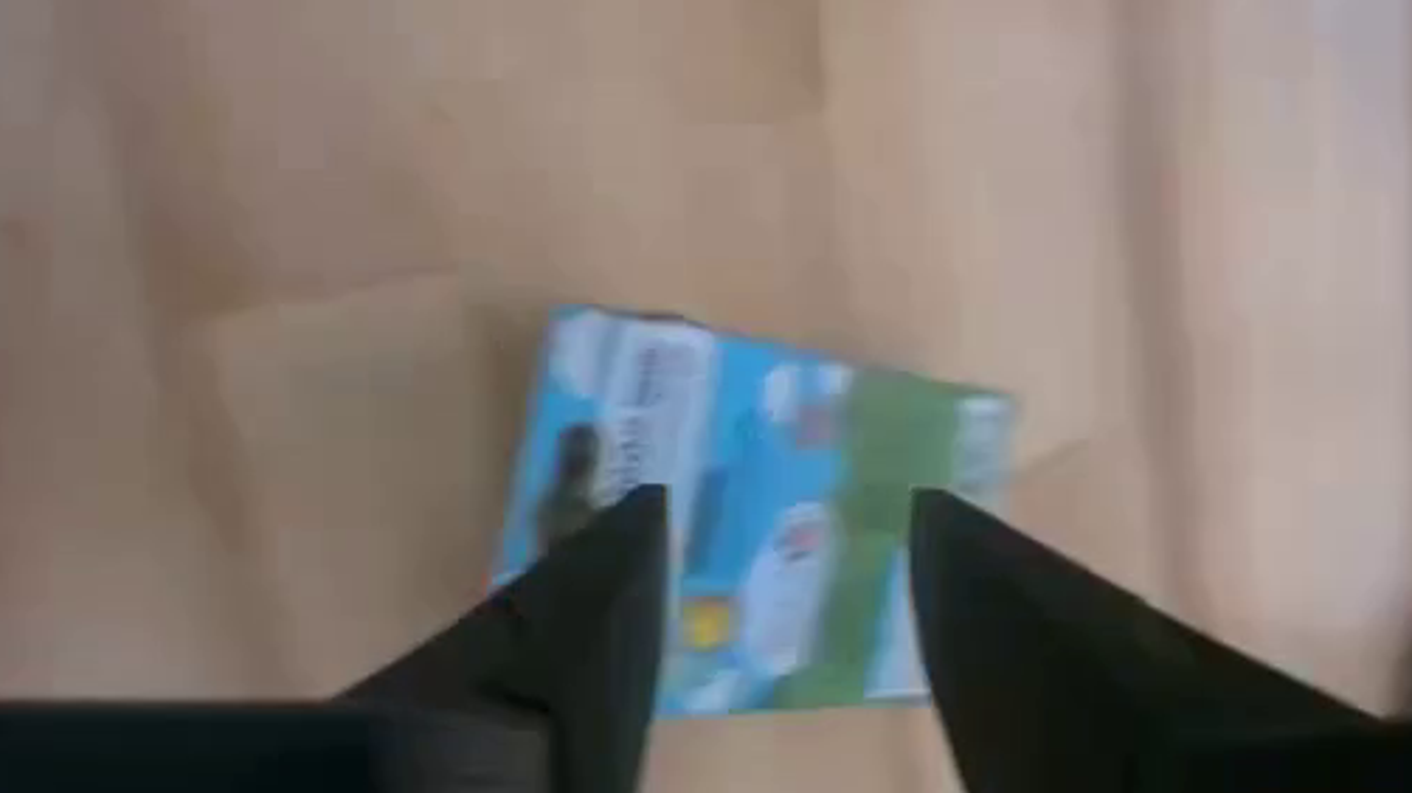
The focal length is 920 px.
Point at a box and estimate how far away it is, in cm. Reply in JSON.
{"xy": [788, 440], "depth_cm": 17.2}
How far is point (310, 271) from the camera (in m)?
0.15
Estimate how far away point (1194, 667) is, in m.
0.06
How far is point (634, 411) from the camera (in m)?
0.15
